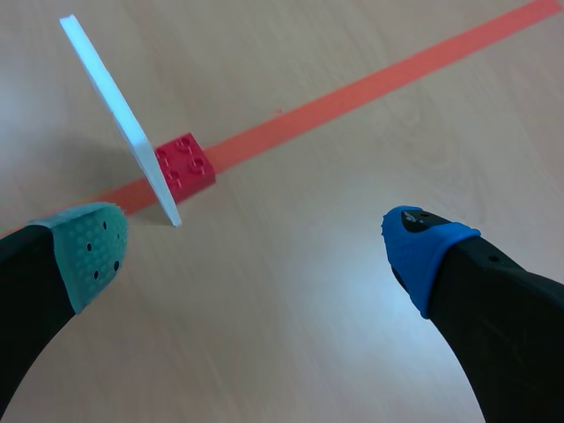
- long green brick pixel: not found
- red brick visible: yep
